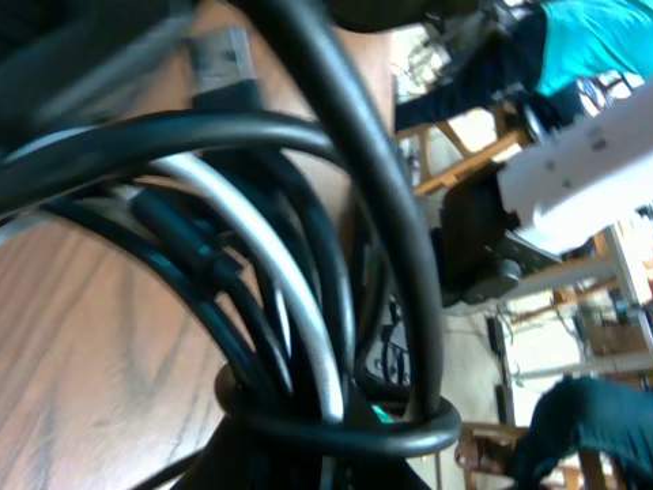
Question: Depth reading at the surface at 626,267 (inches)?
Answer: approximately 54.1 inches

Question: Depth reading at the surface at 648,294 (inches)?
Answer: approximately 54.1 inches

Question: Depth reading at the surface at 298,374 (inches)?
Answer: approximately 3.1 inches

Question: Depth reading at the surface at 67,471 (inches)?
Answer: approximately 8.2 inches

